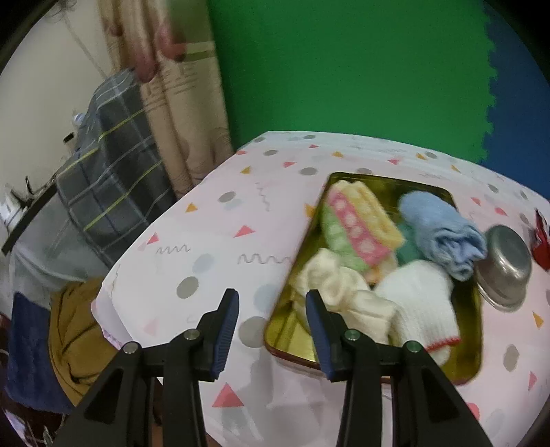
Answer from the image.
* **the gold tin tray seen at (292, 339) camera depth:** 17.0 cm
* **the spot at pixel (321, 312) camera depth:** 9.4 cm
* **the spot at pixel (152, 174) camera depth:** 66.0 cm
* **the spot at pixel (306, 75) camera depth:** 42.9 cm
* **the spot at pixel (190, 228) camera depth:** 31.8 cm
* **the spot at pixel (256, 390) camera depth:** 14.2 cm
